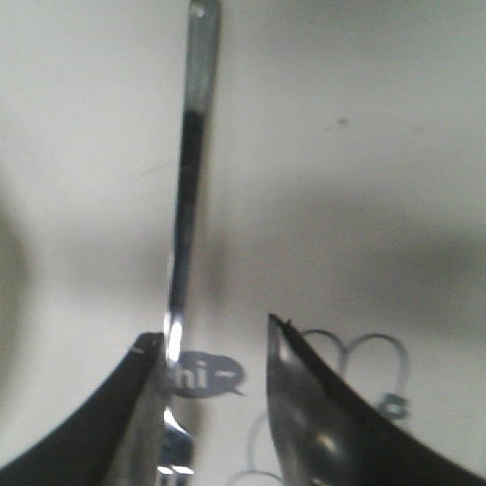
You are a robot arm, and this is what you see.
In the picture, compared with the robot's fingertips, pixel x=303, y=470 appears lower.
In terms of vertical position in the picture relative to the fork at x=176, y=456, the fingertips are further up.
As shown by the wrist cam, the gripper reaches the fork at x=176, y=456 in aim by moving down.
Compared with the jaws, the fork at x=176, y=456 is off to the left.
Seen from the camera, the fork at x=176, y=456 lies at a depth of 19 cm.
